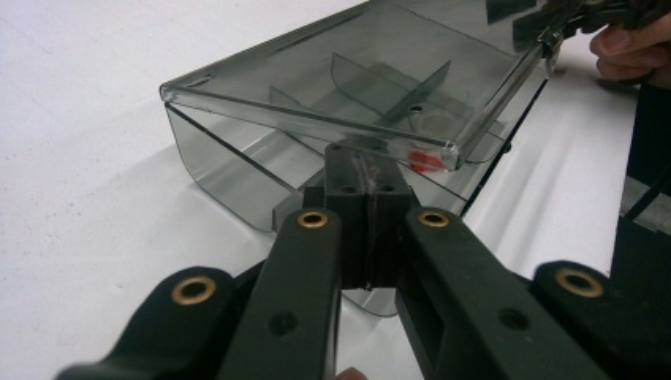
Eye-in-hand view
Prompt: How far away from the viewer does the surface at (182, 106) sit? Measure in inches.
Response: 5.7 in

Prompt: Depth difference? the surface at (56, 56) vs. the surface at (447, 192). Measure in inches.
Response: 1.4 in

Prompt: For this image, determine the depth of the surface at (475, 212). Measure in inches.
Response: 7.3 in

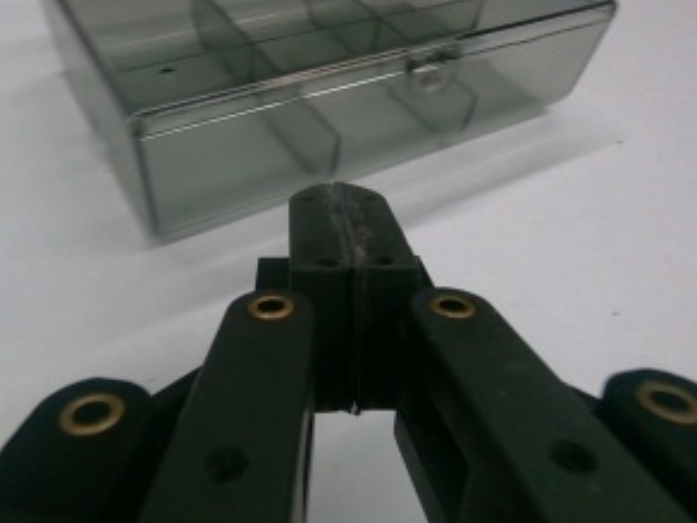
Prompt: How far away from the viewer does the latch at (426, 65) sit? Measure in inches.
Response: 6.3 in

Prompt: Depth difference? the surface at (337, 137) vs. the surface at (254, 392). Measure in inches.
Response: 4.0 in

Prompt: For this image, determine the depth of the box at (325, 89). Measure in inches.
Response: 5.8 in

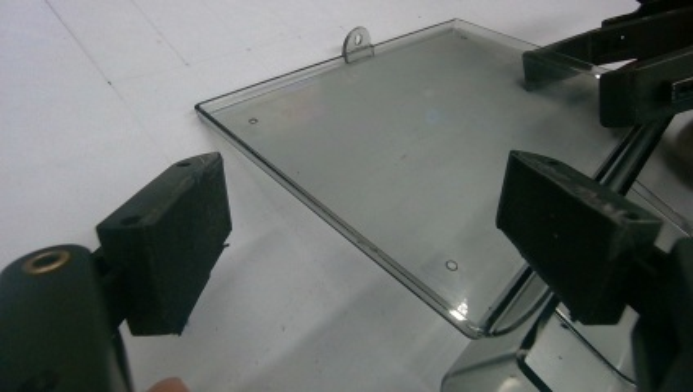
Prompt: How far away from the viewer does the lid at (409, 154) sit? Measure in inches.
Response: 6.1 in

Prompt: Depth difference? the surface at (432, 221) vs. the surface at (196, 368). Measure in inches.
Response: 1.9 in

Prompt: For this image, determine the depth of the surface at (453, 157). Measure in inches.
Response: 6.4 in

